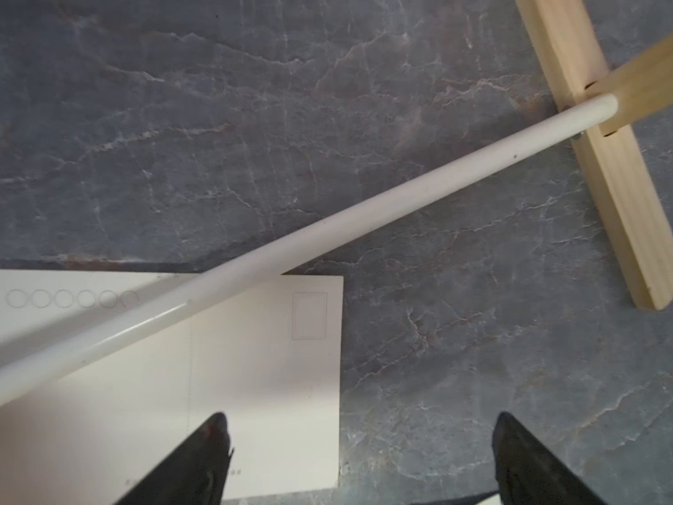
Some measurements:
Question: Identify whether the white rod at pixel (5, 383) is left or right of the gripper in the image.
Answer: Left

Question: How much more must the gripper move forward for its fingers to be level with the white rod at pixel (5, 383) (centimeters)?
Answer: Around 1.4 cm

